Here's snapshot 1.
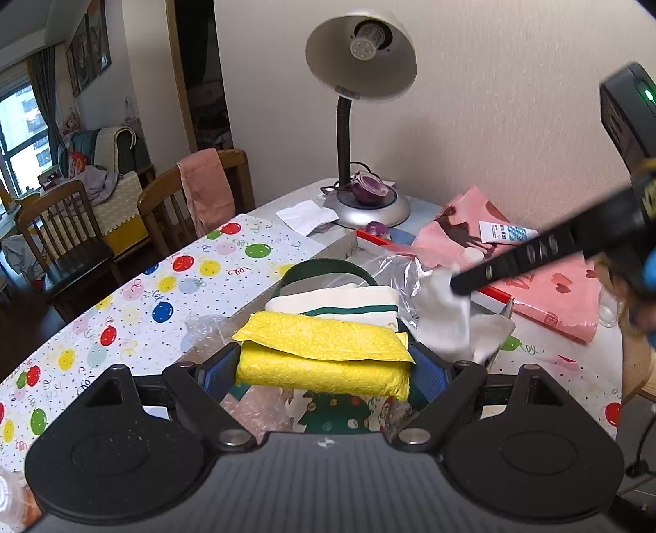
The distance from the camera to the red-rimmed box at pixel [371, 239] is 36cm.
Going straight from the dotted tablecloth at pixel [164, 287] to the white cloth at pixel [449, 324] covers 44cm.
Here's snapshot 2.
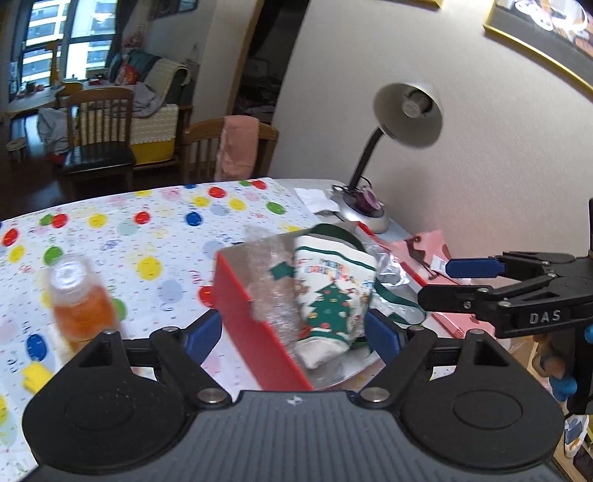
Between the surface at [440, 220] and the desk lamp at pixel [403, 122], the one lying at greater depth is the surface at [440, 220].
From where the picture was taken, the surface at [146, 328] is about 32cm away.
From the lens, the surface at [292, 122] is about 105cm away.
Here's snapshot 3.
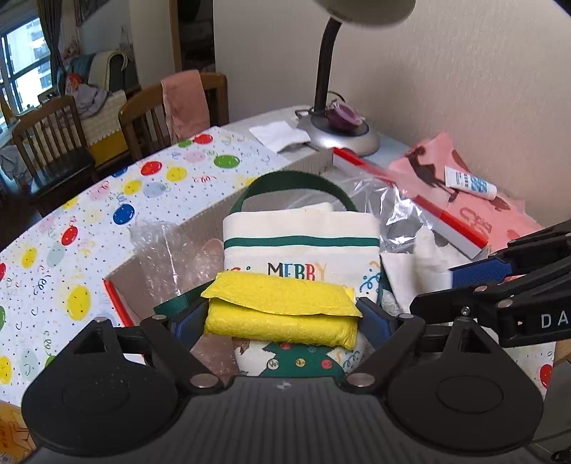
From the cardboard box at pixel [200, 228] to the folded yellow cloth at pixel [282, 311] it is 12cm.
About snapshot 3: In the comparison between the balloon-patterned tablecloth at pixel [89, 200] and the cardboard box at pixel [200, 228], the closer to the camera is the cardboard box.
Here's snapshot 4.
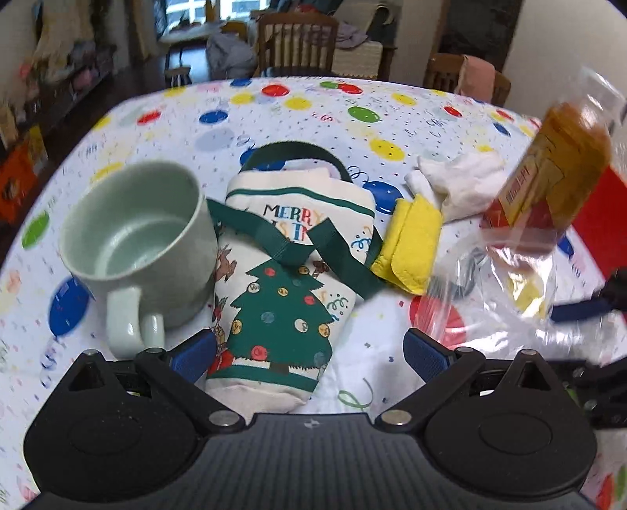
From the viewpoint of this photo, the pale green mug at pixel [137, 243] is 17cm away.
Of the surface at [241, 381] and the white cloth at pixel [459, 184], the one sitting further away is the white cloth at pixel [459, 184].
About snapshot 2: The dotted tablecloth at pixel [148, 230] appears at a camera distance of 46cm.
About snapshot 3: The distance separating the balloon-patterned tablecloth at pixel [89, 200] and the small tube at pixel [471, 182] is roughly 69cm.
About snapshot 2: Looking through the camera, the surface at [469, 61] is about 50cm away.
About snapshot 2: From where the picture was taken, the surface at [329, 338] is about 26cm away.
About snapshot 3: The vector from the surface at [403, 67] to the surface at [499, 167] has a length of 30cm.
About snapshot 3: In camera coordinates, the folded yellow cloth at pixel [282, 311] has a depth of 12cm.
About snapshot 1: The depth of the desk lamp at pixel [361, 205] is 57cm.
